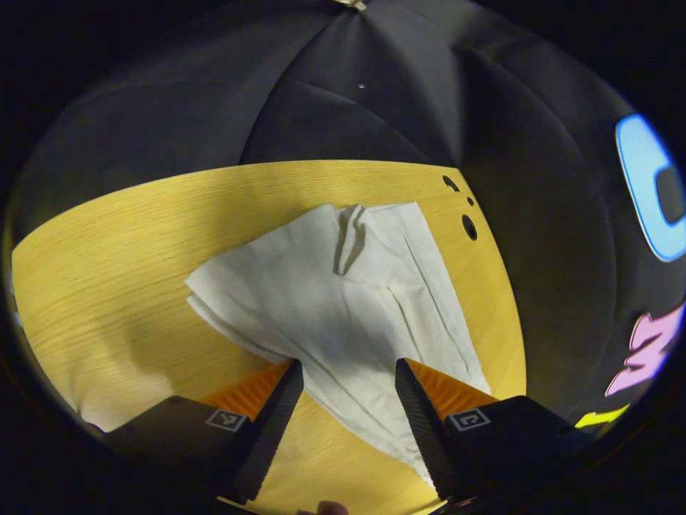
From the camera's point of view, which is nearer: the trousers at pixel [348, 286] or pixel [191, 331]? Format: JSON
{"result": "pixel [191, 331]"}
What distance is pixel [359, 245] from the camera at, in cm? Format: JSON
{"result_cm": 18.4}
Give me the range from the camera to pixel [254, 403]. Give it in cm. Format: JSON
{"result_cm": 7.0}
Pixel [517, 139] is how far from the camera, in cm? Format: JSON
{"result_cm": 29.7}
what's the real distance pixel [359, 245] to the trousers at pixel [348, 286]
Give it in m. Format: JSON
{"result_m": 0.040}
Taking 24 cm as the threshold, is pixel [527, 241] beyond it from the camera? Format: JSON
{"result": true}
